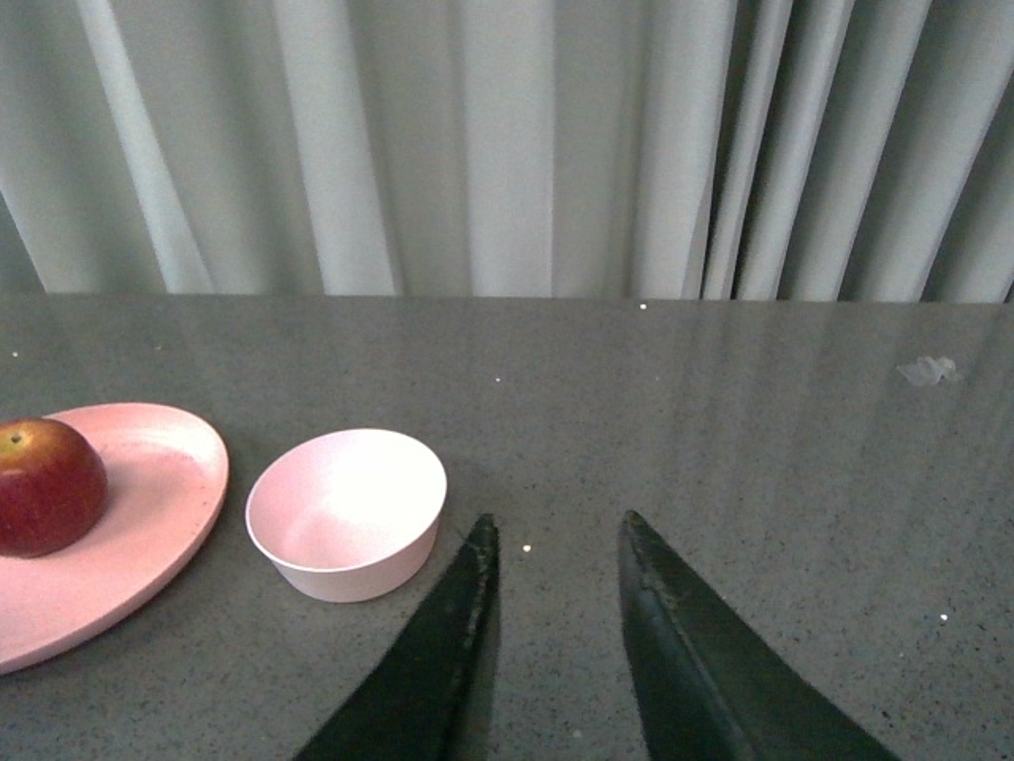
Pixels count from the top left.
The bowl located at (344,516) is approximately 12 centimeters in width.
Going straight from the bowl located at (344,516) to the plate located at (151,531) covers 13 centimeters.
